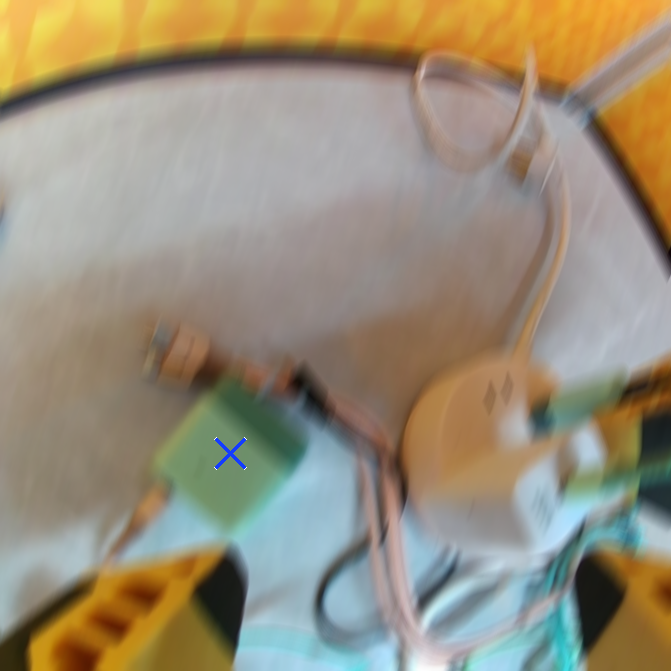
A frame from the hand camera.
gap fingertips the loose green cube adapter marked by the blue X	0.07 m.
